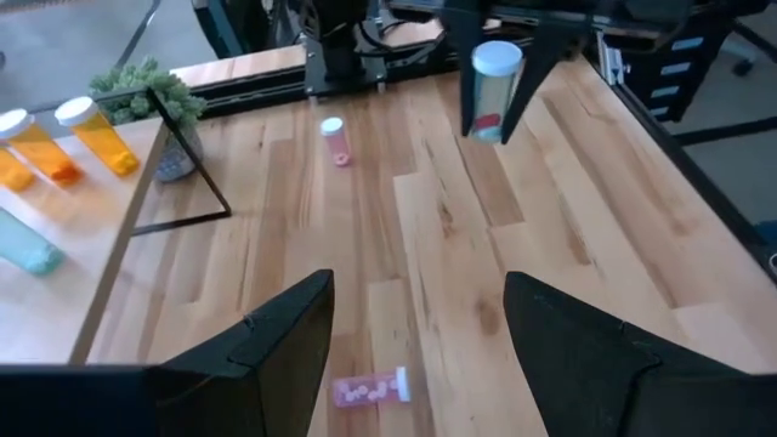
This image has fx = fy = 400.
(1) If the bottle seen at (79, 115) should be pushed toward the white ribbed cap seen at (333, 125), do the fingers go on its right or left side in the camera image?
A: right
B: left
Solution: B
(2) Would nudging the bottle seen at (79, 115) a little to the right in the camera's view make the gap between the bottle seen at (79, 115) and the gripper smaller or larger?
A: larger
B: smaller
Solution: B
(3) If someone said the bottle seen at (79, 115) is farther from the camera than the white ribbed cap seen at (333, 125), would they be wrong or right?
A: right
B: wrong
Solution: B
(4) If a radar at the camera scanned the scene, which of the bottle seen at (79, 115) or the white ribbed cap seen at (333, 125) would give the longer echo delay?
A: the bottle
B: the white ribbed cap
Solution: B
